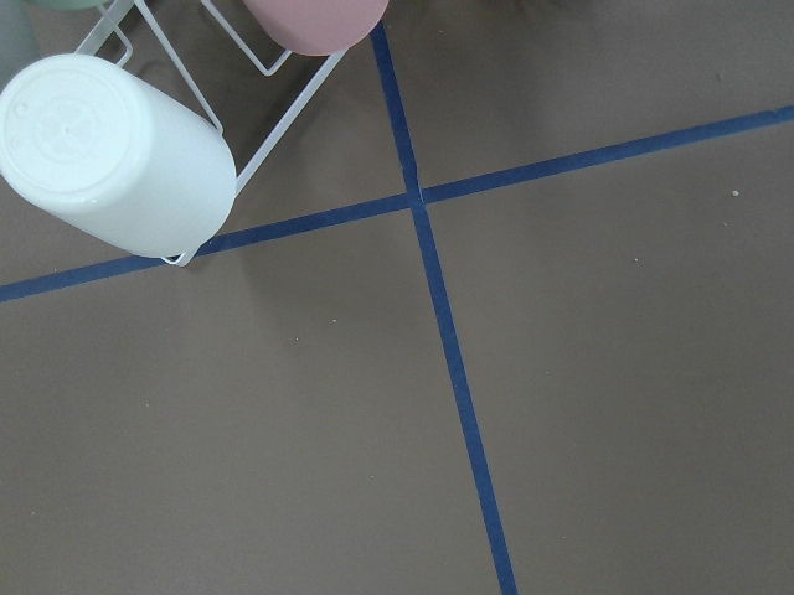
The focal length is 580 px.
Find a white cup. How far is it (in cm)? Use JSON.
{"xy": [101, 149], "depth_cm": 19.8}
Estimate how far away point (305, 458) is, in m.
0.36
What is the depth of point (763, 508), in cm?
35.6
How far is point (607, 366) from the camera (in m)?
0.36
